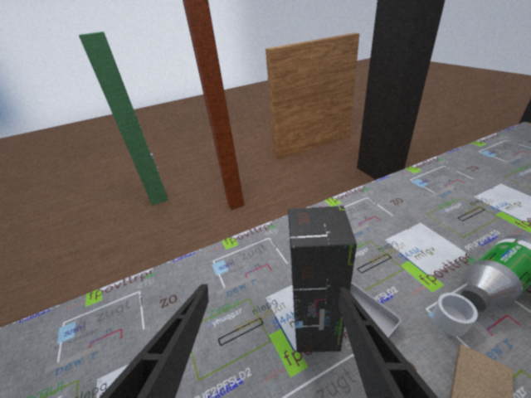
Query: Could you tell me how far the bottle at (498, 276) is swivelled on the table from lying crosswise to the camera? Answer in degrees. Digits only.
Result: 33
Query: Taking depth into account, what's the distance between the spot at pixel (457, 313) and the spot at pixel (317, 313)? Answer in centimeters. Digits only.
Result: 22
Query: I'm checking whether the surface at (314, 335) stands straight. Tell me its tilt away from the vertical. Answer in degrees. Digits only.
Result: 0
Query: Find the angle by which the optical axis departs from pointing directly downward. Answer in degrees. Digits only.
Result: 54
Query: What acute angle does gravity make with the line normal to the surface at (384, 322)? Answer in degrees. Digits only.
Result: 0
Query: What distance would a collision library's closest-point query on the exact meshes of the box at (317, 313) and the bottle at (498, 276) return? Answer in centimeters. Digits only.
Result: 17
